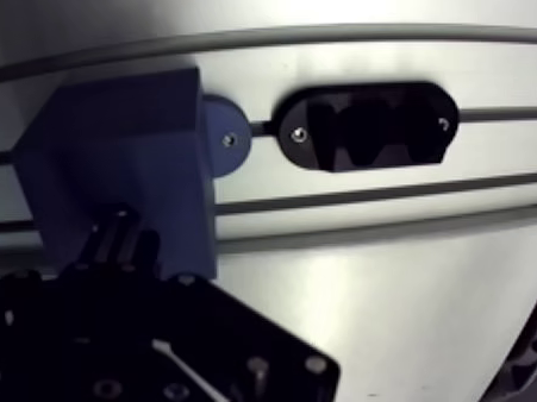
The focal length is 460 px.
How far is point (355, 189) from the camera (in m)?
0.261
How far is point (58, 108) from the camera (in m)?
0.197
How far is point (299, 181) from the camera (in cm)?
25.6
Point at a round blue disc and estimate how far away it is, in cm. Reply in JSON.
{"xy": [225, 151], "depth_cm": 23.4}
